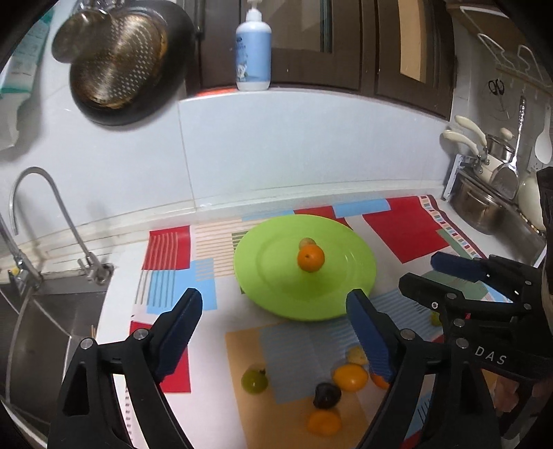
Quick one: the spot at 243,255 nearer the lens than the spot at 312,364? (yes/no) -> No.
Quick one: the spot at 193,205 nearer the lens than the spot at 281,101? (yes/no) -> No.
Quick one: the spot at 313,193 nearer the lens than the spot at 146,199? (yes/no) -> No.
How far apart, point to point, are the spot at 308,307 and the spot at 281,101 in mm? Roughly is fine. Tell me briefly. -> 319 mm or so.
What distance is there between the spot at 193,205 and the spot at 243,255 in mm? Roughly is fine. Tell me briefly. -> Around 152 mm, point to point.
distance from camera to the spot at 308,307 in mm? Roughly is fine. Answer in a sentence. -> I'd say 258 mm.
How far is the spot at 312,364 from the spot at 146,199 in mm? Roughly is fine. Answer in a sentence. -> It's about 386 mm.
